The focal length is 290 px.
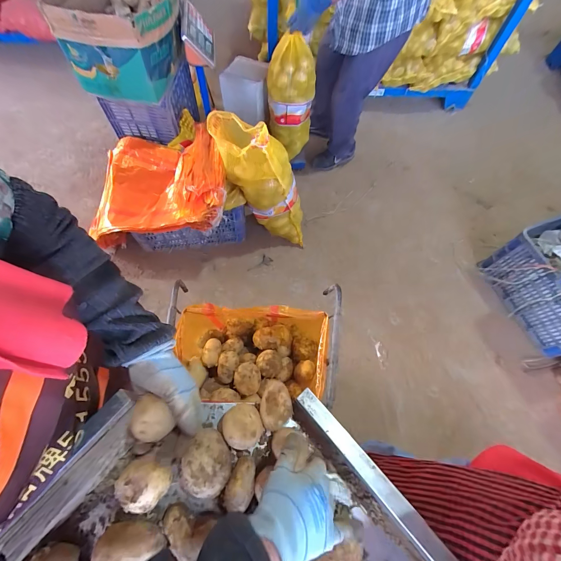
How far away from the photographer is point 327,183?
162.6 cm

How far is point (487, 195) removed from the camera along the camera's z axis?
5.353ft

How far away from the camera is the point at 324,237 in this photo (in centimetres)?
150.5

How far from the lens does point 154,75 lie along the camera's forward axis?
3.564ft

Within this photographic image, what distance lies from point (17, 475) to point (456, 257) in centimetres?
161.9

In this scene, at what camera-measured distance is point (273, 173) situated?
1.018 meters

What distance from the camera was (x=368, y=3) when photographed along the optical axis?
0.988 meters

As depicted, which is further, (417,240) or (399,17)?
(417,240)

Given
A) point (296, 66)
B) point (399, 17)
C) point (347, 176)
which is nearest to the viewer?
point (399, 17)

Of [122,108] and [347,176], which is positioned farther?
[347,176]

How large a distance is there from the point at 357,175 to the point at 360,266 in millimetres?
620

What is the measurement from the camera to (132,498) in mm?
362

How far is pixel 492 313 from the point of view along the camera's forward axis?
1.341 metres

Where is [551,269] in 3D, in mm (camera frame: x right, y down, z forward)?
(1057, -43, 1113)

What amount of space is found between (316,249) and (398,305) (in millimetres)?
474

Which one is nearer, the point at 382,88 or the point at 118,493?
the point at 118,493

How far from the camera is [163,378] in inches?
13.77

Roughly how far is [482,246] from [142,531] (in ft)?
5.761

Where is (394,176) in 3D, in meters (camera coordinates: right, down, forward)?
(0.697, -0.637, 1.743)

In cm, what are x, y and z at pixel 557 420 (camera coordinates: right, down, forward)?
(107.0, 54.2, 110.5)

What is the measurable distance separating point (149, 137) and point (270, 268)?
2.723 ft

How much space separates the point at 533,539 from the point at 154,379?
1.282 ft

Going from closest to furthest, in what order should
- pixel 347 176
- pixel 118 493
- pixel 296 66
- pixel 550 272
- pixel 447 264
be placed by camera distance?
pixel 118 493 < pixel 550 272 < pixel 296 66 < pixel 447 264 < pixel 347 176
